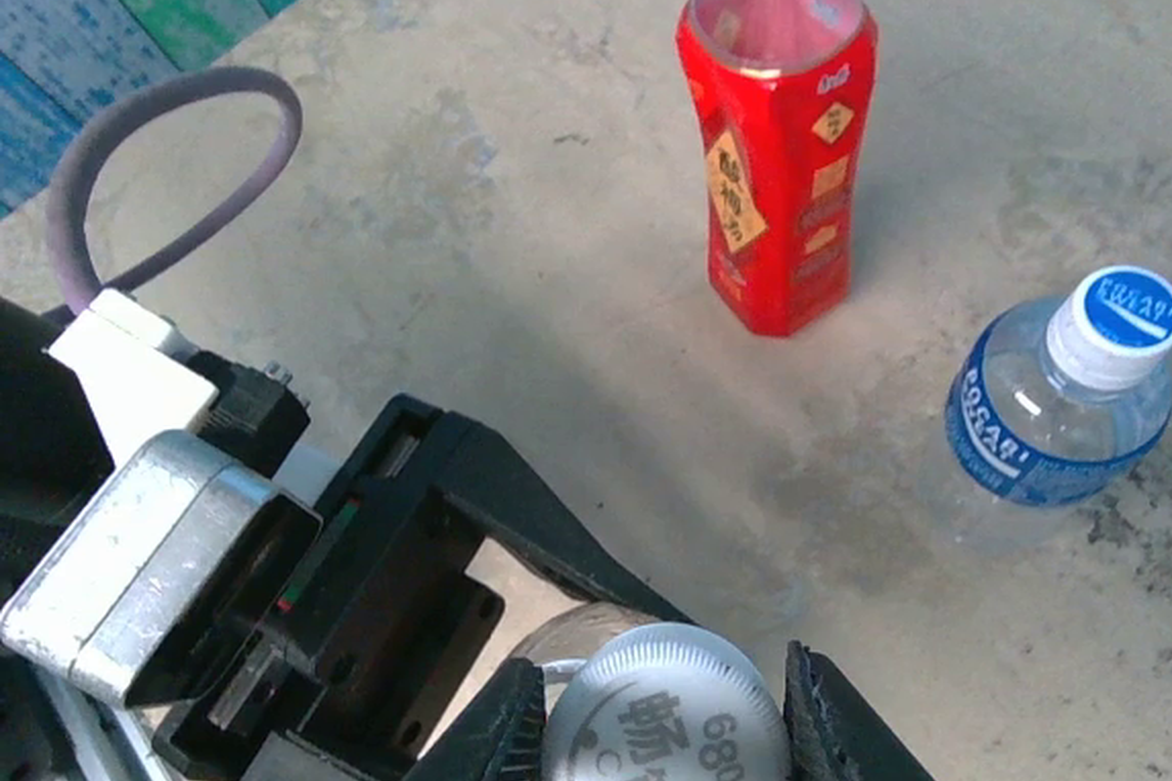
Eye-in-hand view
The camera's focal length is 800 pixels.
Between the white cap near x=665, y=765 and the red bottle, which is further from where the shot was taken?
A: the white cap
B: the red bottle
B: the red bottle
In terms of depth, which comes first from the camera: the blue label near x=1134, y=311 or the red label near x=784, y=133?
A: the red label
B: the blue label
B: the blue label
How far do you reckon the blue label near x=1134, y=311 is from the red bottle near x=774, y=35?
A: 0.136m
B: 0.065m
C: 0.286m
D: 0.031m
A: 0.136m
